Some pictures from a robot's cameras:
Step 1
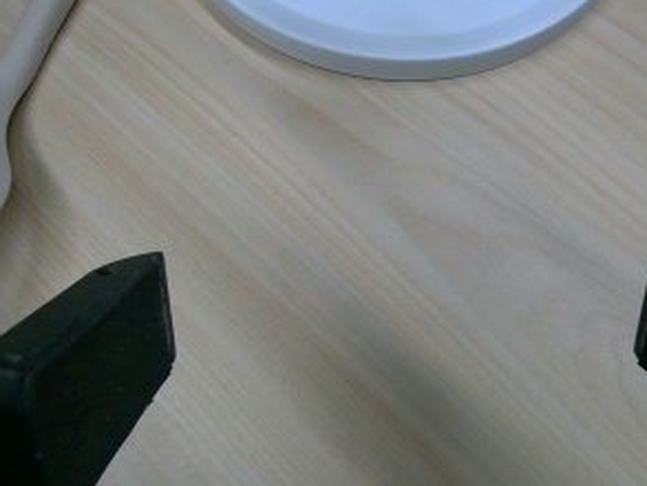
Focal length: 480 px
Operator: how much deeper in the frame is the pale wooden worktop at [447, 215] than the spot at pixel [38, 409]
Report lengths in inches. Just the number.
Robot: 4.5
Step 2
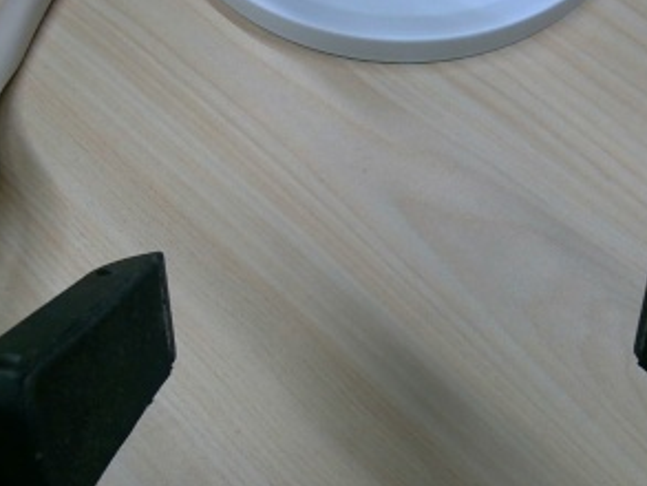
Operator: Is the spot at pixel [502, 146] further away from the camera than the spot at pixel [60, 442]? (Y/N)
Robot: Y
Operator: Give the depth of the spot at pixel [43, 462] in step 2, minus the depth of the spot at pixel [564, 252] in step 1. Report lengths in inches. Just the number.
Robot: -4.2
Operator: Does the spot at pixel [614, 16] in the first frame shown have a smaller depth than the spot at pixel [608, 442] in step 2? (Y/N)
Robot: N
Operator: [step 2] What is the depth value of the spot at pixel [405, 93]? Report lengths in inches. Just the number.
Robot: 7.1
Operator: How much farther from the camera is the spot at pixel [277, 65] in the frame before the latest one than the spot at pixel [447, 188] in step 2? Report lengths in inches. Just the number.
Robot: 1.0
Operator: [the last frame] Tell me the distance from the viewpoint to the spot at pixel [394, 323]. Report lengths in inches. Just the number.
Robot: 6.2
